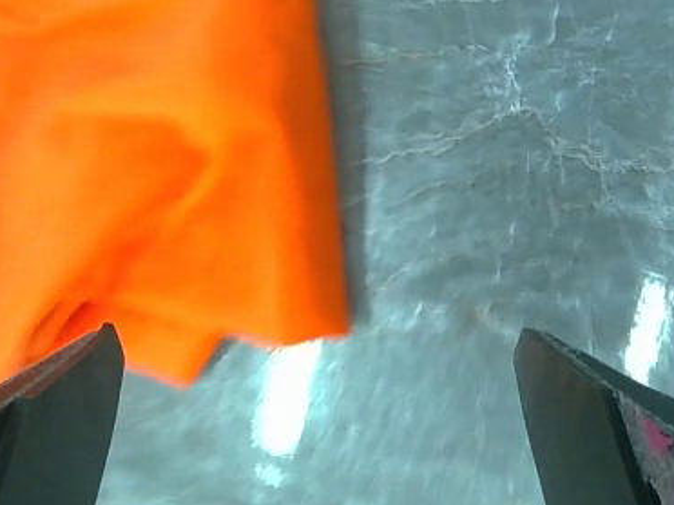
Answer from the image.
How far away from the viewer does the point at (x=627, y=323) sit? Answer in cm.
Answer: Around 24 centimeters.
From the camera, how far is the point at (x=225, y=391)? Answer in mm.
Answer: Depth: 288 millimeters.
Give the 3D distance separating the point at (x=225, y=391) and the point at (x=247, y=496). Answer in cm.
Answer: Around 4 centimeters.
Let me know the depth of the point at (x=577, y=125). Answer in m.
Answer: Depth: 0.24 meters.
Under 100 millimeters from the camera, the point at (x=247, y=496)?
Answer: No
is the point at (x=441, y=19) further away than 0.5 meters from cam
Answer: No
